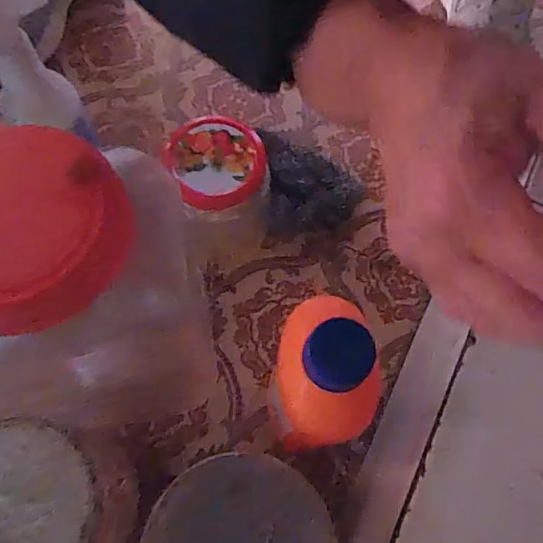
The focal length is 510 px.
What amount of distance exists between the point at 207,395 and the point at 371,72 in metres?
0.293

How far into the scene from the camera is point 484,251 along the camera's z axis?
16.0cm

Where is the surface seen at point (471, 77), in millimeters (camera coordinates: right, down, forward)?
(65, -63, 167)

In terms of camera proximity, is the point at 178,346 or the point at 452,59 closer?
the point at 452,59

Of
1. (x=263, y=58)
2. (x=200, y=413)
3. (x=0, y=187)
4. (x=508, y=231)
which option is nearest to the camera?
(x=508, y=231)

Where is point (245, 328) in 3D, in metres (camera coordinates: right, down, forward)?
(-0.022, 0.048, 0.433)

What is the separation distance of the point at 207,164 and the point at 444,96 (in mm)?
210

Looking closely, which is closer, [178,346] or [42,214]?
[42,214]

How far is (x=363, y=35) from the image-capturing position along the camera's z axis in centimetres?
19.0

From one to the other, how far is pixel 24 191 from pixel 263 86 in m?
0.205

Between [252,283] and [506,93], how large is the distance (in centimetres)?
30.8

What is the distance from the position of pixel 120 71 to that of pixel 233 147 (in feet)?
0.815

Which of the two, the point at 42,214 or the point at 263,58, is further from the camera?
the point at 42,214

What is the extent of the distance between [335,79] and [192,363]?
0.275m

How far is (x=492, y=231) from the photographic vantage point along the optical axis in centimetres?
15.5

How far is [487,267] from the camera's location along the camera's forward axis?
163mm

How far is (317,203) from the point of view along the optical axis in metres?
0.452

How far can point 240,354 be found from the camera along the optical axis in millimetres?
426

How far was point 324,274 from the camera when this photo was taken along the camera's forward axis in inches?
17.86

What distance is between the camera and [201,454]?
0.394m

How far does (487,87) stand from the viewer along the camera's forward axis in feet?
0.538

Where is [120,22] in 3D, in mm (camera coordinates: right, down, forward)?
(-164, -271, 558)

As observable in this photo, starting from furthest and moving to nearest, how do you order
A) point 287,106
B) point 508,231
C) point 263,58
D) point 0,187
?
point 287,106 → point 0,187 → point 263,58 → point 508,231
